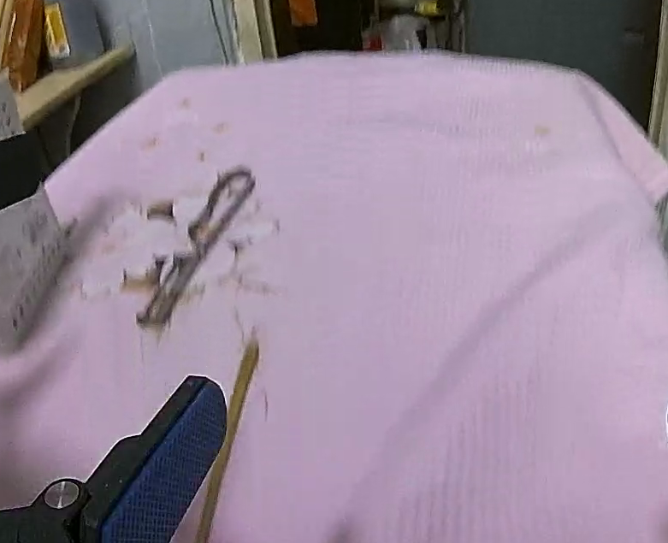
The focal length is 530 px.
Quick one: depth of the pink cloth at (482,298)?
approx. 9.8 inches
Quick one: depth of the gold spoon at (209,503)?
approx. 7.5 inches
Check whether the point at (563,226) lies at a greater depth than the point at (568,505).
yes
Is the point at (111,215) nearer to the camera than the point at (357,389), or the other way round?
the point at (357,389)
